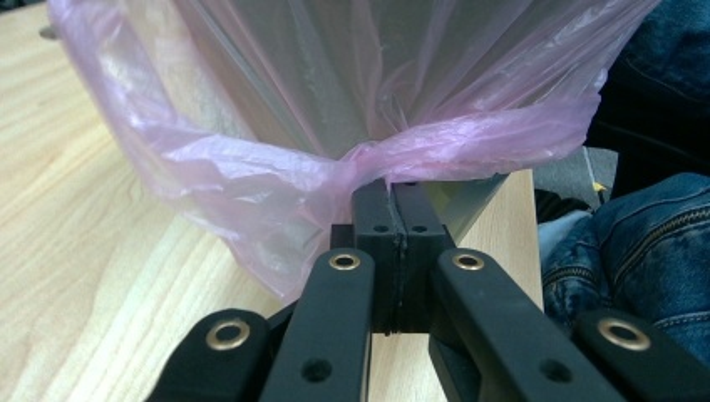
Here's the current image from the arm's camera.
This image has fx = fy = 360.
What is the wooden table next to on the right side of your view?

The wooden table is next to a person wearing blue jeans.

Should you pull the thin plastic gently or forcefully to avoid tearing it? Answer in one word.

Gently

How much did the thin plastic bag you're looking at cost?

I can't tell what the bag cost from this photo.

Of the pink bag at [277, 180] and the surface at [464, 339], is the latter farther from the camera? Reply YES or NO.

NO

